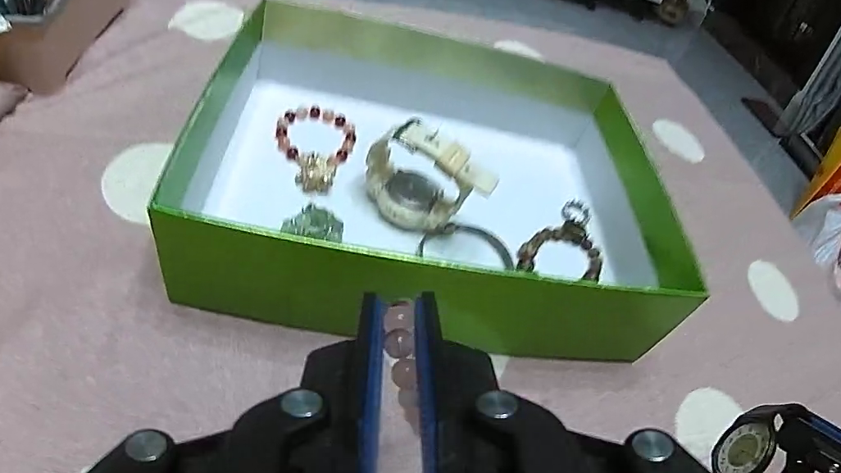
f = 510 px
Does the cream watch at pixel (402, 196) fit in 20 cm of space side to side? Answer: Yes
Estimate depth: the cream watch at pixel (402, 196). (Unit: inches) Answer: About 12.2 in
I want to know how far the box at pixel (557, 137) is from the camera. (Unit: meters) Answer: About 0.411 m
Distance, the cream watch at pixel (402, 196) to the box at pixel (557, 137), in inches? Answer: About 6.8 in
